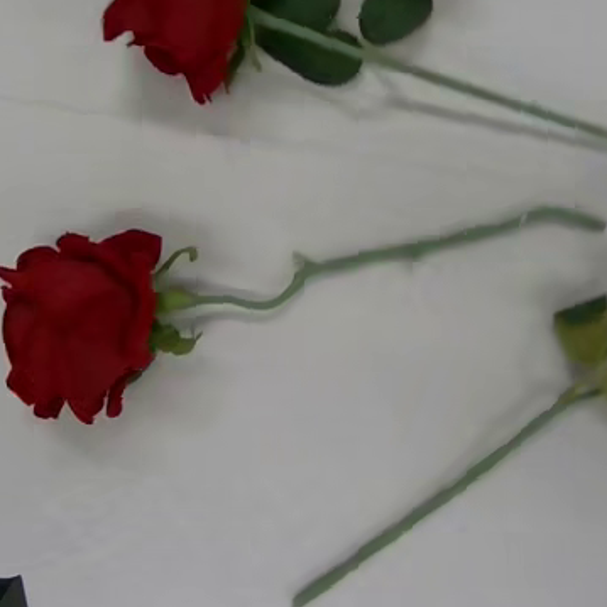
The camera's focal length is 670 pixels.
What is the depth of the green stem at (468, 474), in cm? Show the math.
True span ≈ 18.1 cm
Endpoints: (293, 603), (584, 391)
Apparent span = √((584 - 293)² + (603 - 391)²) = 360 px
Depth = focal length · true span / apparent span = 670 · 18.1 / 360 = 33.7 cm
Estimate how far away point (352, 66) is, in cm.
34.9
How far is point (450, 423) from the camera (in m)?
0.34
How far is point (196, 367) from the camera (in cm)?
33.0
